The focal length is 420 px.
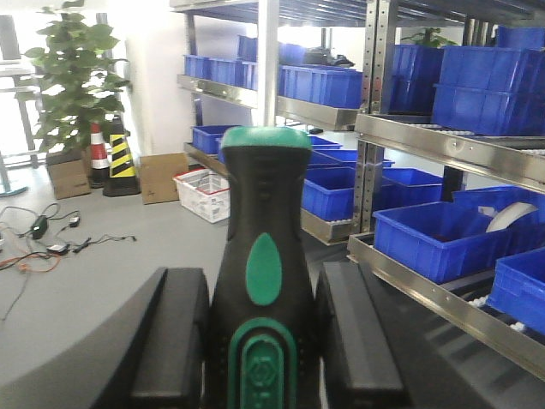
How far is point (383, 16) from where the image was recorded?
1.532m

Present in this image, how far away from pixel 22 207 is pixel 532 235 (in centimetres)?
309.9

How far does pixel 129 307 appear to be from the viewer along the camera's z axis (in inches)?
3.61

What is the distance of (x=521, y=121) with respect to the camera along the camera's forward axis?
157.1cm

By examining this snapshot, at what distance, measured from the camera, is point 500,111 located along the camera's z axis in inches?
60.23

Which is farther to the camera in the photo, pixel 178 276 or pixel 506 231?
pixel 506 231

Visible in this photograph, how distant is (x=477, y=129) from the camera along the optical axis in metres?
1.608

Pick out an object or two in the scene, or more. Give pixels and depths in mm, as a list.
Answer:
- screwdriver (265, 195): 111 mm

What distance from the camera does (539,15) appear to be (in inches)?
64.00

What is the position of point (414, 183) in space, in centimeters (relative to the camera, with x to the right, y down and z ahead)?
(84.6, -12.3, 255.0)

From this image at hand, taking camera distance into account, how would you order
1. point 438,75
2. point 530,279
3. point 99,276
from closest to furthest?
point 530,279 → point 438,75 → point 99,276

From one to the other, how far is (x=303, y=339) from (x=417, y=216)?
6.048 feet

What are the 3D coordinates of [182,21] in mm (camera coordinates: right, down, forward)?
(-643, -1313, 2990)

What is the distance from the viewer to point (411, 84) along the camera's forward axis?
190.4 cm

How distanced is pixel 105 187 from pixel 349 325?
132.92 inches

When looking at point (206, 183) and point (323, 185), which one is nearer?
point (323, 185)

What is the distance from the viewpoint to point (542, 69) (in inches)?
60.53

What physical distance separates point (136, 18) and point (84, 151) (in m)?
1.129
